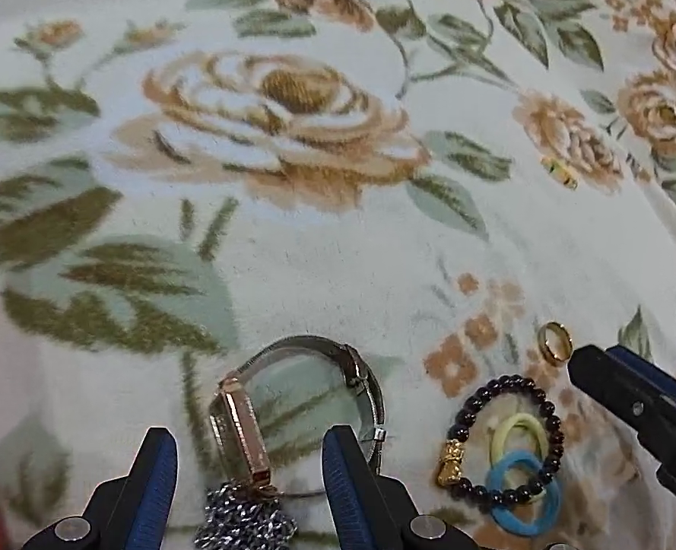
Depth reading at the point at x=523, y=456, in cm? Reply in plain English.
The distance from the camera to the point at x=523, y=456 is 18.1 centimeters.

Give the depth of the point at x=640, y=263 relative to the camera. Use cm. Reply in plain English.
From the viewpoint of this photo, the point at x=640, y=263 is 31.8 centimeters away.

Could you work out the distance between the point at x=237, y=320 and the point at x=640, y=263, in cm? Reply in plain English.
The point at x=640, y=263 lies at a distance from the point at x=237, y=320 of about 32.0 centimeters.

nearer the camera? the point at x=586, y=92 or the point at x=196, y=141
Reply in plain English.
Between the point at x=586, y=92 and the point at x=196, y=141, the lens is nearest to the point at x=196, y=141.

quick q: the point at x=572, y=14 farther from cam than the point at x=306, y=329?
yep

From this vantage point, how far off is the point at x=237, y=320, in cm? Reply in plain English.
As far as I can tell, the point at x=237, y=320 is 16.8 centimeters from the camera.

